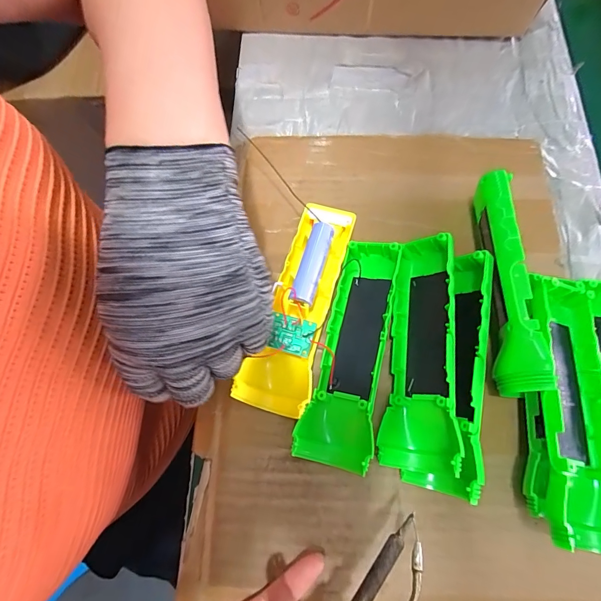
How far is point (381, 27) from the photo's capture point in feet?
1.197

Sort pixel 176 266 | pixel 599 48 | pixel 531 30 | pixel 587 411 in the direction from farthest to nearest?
pixel 599 48 > pixel 531 30 > pixel 587 411 > pixel 176 266

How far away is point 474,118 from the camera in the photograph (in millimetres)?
337

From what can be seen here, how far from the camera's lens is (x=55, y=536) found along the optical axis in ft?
0.627

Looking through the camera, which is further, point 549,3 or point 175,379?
point 549,3

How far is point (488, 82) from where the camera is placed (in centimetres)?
35.1

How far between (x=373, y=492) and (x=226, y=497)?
0.324 feet

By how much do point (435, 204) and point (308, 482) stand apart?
242 mm

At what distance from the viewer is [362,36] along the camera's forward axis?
1.230 feet

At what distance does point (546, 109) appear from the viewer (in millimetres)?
338

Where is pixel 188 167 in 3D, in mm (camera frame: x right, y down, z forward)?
(-56, -66, 179)

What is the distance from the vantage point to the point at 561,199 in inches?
12.10

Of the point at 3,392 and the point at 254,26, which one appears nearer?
the point at 3,392

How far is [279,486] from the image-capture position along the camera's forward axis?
0.244 meters

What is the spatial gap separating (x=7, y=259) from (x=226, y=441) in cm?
16.9

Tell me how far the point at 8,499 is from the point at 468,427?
246mm

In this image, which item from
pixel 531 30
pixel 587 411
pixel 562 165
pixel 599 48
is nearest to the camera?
pixel 587 411

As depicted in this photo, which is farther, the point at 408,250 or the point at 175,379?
the point at 408,250

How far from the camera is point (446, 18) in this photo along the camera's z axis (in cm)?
34.9

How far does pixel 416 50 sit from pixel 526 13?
0.098 m

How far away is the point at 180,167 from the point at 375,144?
0.694 ft

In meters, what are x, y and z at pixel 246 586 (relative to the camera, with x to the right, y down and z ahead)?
(-0.034, 0.181, 0.227)

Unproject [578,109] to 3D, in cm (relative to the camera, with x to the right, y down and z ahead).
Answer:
(25.9, -17.8, 33.5)
